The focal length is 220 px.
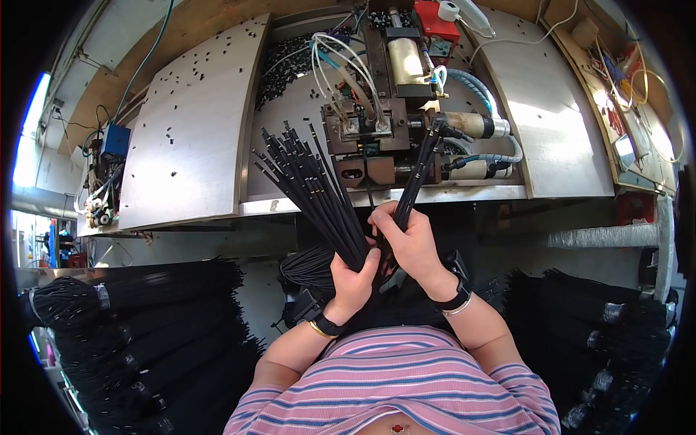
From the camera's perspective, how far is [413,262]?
269 millimetres

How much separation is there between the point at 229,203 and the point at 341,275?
8.86 inches

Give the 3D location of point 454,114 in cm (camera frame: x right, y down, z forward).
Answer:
(13.4, -14.4, 24.9)

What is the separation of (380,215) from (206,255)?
3.946 feet

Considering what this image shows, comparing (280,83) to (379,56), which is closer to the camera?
(379,56)

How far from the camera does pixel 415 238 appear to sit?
26.9 cm

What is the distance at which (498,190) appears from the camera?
0.31 m

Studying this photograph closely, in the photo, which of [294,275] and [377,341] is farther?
[294,275]

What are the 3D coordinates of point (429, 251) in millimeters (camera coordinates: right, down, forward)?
(98, 38, 274)

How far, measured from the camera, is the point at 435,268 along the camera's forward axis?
275 mm

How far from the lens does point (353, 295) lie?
31.0 cm

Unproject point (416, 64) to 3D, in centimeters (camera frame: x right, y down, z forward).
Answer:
(9.3, -23.2, 25.6)

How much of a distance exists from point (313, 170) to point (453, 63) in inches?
20.64

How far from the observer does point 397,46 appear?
0.25 m

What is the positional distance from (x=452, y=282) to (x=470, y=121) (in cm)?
22.2

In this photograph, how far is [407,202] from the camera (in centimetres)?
26.3

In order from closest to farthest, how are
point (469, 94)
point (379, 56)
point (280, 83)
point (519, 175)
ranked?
point (379, 56)
point (519, 175)
point (469, 94)
point (280, 83)

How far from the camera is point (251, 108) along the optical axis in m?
0.38

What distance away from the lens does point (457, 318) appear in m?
0.30

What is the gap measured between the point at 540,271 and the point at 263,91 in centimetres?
150.5

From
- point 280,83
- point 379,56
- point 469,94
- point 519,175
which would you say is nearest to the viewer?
point 379,56

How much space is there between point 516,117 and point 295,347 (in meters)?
0.58

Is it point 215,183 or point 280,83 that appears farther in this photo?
point 280,83
